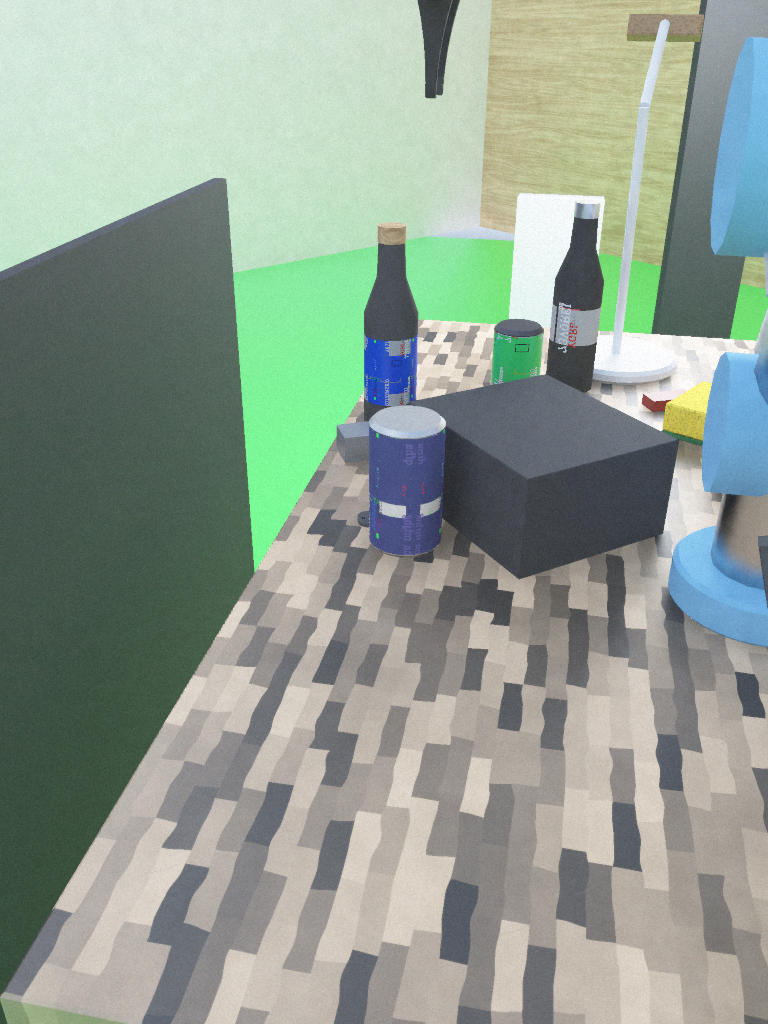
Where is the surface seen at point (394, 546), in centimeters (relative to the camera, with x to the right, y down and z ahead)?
(0.9, 3.0, 81.3)

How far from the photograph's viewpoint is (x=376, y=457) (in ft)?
2.573

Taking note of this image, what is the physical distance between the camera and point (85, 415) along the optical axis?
106.5cm

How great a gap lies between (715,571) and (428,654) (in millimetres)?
243

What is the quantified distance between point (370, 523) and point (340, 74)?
436.7 centimetres

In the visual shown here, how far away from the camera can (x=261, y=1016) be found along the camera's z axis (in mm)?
446

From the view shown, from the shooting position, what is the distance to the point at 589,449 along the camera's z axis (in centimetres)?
79.5

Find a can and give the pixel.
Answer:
[406, 480]

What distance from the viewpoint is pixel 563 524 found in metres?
0.788

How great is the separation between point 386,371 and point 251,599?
355 millimetres

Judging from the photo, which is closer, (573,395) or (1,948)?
(573,395)

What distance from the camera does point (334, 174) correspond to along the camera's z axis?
4.793 m

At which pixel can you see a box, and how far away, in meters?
(550, 473), 0.754 meters

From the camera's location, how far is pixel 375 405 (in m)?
1.036

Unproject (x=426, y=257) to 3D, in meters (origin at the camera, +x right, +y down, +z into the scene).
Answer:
(0.227, -1.358, 4.918)

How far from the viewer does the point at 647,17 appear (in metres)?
1.156

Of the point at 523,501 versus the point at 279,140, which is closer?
the point at 523,501

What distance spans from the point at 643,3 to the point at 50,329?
14.454 feet

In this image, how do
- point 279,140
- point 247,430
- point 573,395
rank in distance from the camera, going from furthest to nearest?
point 279,140 > point 247,430 > point 573,395
